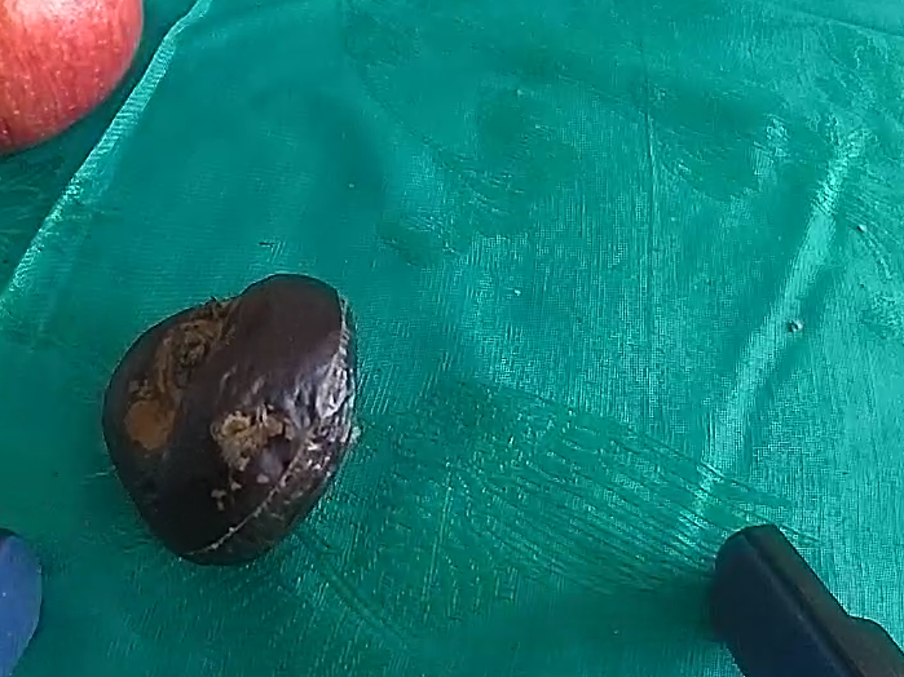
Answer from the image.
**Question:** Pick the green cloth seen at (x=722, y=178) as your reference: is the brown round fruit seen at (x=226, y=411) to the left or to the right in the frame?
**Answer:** left

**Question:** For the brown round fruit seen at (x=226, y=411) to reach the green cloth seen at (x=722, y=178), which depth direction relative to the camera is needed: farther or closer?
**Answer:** farther

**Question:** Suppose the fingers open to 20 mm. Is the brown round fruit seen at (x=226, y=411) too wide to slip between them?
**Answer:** yes

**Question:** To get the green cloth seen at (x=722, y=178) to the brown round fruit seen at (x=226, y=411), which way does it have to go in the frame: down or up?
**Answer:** down

